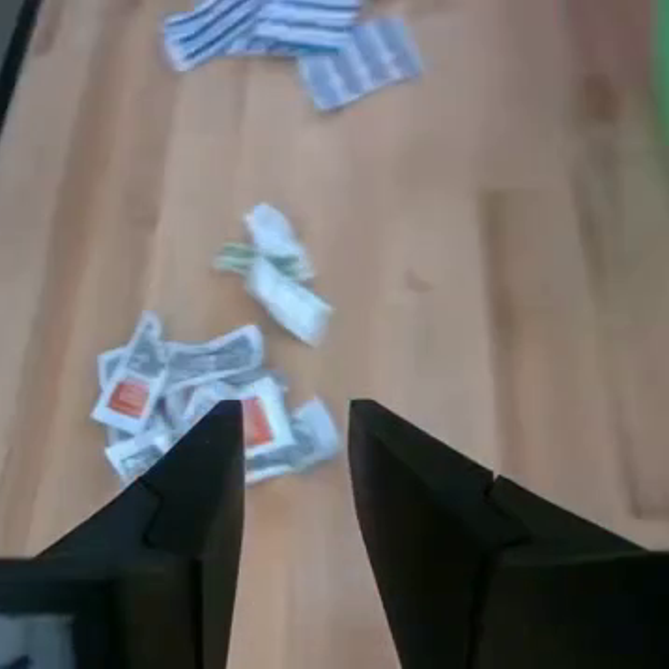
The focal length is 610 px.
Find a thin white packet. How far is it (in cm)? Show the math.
Pixel: (124, 410)
Edges: (115, 427), (158, 340)
Size in pixels = √((158 − 115)² + (427 − 340)²) = 97 px
Real size ≈ 4.9 cm
Distance = focal length × real size / size in pixels = 610 × 4.9 / 97 = 30.8 cm
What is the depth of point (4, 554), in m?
0.301
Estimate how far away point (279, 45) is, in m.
0.383
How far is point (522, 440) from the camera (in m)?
0.250
